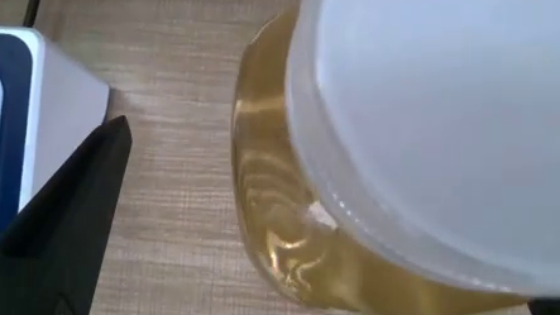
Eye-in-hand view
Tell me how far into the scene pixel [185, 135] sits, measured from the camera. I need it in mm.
About 218 millimetres from the camera.
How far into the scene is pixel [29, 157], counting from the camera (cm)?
It's about 14.2 centimetres away.
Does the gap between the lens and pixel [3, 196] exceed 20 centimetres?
no
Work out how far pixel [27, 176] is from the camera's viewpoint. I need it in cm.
Its depth is about 14.1 centimetres.
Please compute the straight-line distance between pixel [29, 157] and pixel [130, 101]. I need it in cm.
Approximately 8.5 centimetres.
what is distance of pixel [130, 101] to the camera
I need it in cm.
It's about 22.1 centimetres away.
